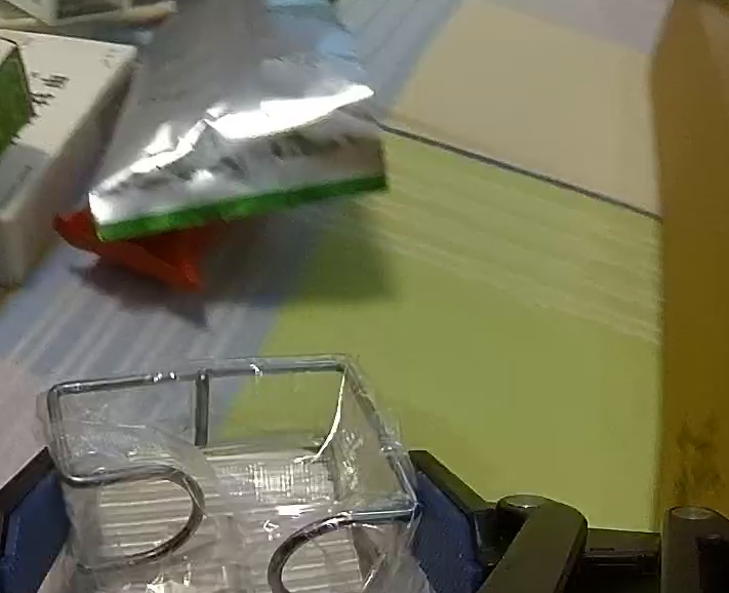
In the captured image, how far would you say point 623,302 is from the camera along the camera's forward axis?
25.8 cm

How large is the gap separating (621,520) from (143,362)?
13.6 centimetres

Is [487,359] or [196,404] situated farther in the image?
[487,359]

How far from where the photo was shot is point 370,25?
1.234ft

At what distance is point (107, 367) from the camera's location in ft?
0.638

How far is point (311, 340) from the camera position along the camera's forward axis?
0.218 m

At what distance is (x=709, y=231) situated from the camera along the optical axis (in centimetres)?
22.8

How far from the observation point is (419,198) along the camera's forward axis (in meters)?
0.277

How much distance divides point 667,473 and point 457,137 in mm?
168

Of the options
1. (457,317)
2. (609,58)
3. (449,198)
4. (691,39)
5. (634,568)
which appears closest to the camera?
(634,568)

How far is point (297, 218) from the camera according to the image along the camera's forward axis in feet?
0.835

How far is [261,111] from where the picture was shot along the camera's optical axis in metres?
0.209

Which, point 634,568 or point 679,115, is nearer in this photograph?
point 634,568

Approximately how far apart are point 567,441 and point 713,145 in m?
0.117

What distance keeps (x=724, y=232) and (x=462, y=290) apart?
3.37 inches

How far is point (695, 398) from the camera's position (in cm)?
19.7

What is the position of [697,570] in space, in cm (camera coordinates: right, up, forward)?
(3.9, -3.0, 7.7)

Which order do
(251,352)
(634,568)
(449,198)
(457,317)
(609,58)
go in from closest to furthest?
(634,568) → (251,352) → (457,317) → (449,198) → (609,58)

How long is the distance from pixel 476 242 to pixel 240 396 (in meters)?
0.140

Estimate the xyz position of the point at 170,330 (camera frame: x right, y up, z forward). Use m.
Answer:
(-0.054, -0.010, 0.209)

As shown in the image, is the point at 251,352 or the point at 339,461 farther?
the point at 251,352

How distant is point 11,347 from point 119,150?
65mm

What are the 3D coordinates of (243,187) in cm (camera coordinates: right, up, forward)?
(-3.2, 2.9, 20.3)
